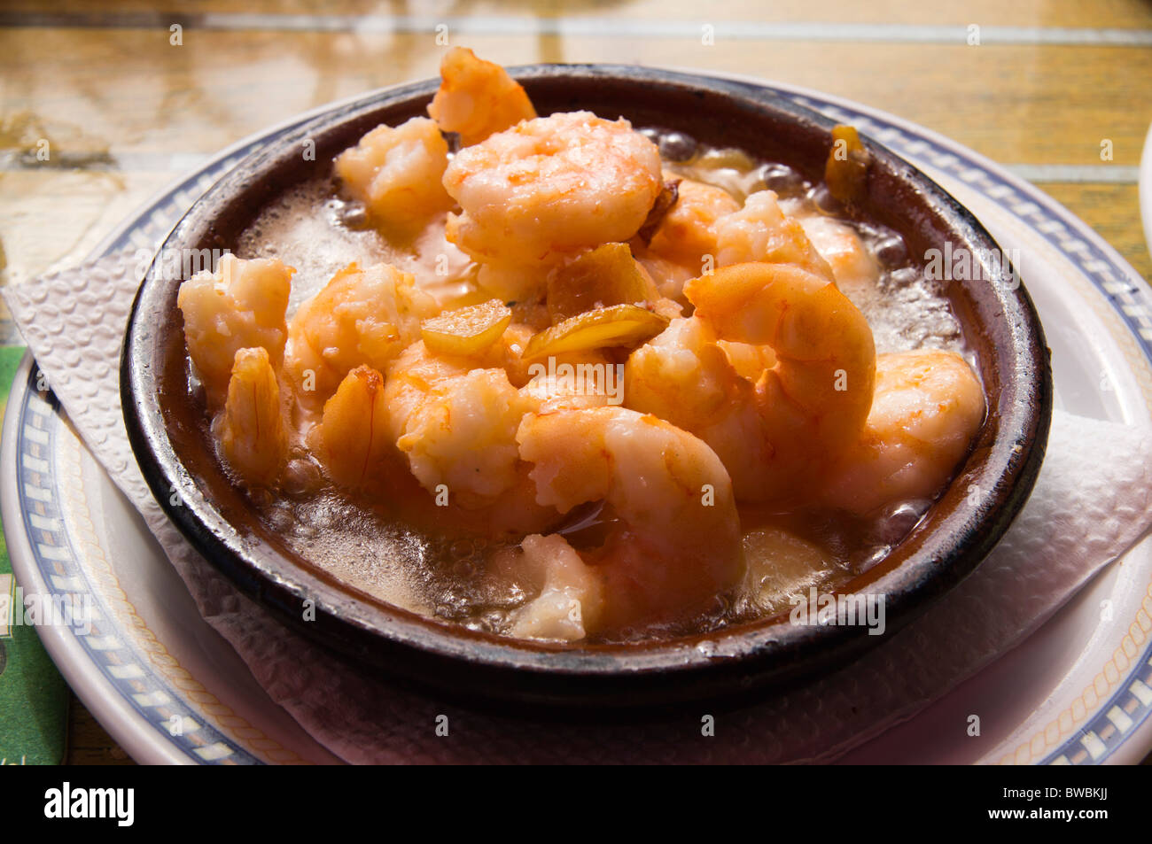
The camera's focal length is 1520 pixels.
The z-distance from the camera to the cooked shrimp located at (782, 392) is 25.3 centimetres.
The depth of the bowl rim is 22.5 centimetres.
Between the bowl rim located at (584, 659) and the cooked shrimp located at (782, 392), the distance is 5.8 centimetres.
Seen from the camera, the spot at pixel (298, 499) lies at a depth of 26.1 centimetres.
The estimated depth of the spot at pixel (896, 336) from the camera is 29.4 centimetres.
